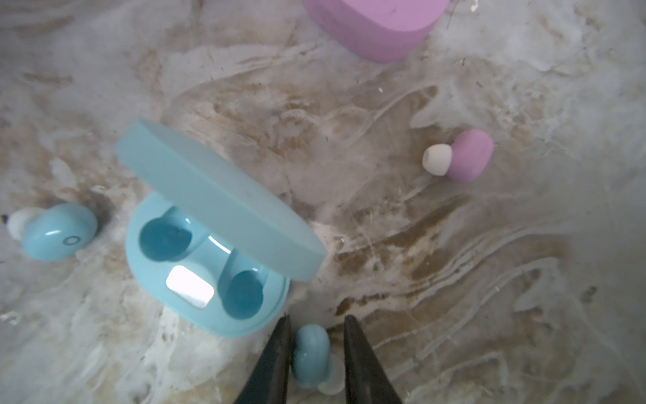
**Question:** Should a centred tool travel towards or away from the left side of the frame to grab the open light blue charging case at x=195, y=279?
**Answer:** towards

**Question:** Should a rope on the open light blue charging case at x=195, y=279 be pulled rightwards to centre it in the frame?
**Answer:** yes

